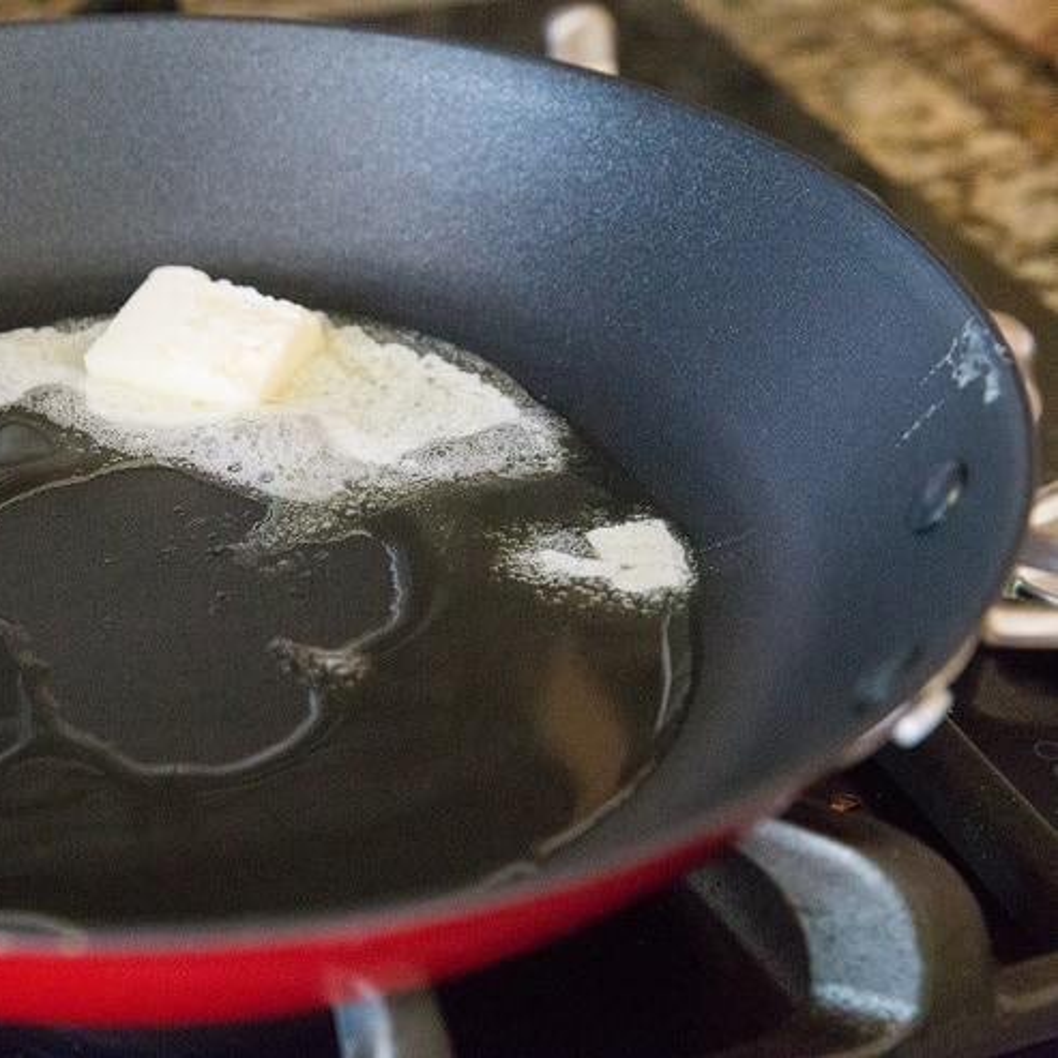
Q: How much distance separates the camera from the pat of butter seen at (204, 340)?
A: 482 mm
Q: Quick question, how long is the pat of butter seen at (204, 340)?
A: 42 mm
